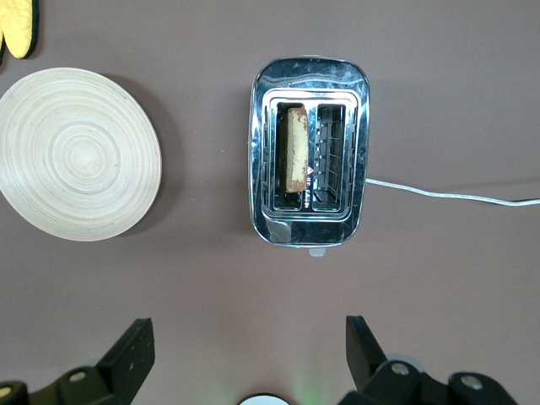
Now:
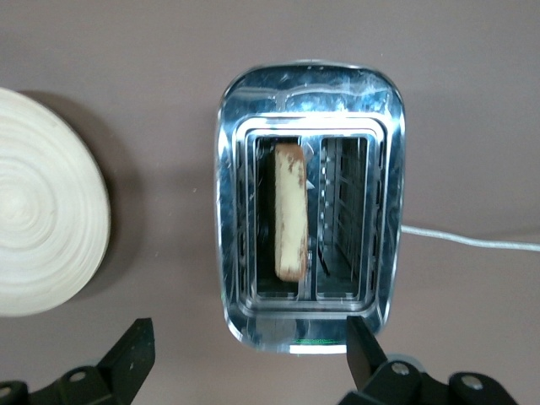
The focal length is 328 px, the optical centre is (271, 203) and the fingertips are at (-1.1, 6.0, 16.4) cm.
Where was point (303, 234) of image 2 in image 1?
[305, 157]
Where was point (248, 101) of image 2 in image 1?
[273, 80]
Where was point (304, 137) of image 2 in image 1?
[306, 105]
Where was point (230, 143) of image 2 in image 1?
[260, 105]
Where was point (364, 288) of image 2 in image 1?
[343, 203]
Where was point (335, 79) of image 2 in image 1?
[326, 67]
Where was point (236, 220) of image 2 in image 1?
[263, 156]
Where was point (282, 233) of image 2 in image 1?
[293, 156]
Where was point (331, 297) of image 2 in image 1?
[322, 210]
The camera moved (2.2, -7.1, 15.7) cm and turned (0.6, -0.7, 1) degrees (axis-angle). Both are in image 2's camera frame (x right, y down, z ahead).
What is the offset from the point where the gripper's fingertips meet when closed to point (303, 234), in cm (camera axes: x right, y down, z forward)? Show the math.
Same point in image 1: (305, 157)
Lens distortion: small
Corrected for the turn = (305, 157) rotated by (-0.6, 0.7, -1) degrees = (308, 160)
Parallax in y = 160 - 234 = -74 px
Pixels from centre = 160 - 203 = -43 px
Depth = (focal length * move down - pixels from centre * move ahead) / parallax = (328 * (-7.1) - (-43) * 15.7) / (-74) = (-2328.8 - (-675.1)) / (-74) = -1653.7 / (-74) = 22.3 cm
Right of the camera = (x - centre x) * depth / focal length = (303 - 271) * 22.3 / 328 = 2.2 cm
Down from the camera = (y - centre y) * depth / focal length = (234 - 203) * 22.3 / 328 = 2.1 cm
Offset = (right, down, depth) - fingertips = (2.2, 2.1, 22.3) - (-1.1, 6.0, 16.4) = (3.3, -3.9, 5.9) cm
Would closing now pinch that exact spot? no
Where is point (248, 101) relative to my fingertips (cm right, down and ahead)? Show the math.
Same point in image 1: (273, 80)
Lens distortion: small
Corrected for the turn = (273, 80) rotated by (-0.6, 0.7, -1) degrees = (275, 84)
Parallax in x = 275 - 248 = 27 px
Pixels from centre = 275 - 271 = 4 px
Depth = (focal length * move right - pixels from centre * move ahead) / parallax = (328 * 2.2 - 4 * 15.7) / 27 = (721.6 - 62.8) / 27 = 658.8 / 27 = 24.4 cm
Right of the camera = (x - centre x) * depth / focal length = (248 - 271) * 24.4 / 328 = -1.7 cm
Down from the camera = (y - centre y) * depth / focal length = (101 - 203) * 24.4 / 328 = -7.6 cm
Offset = (right, down, depth) - fingertips = (-1.7, -7.6, 24.4) - (-1.1, 6.0, 16.4) = (-0.6, -13.6, 8.0) cm
Would closing now pinch that exact spot? no
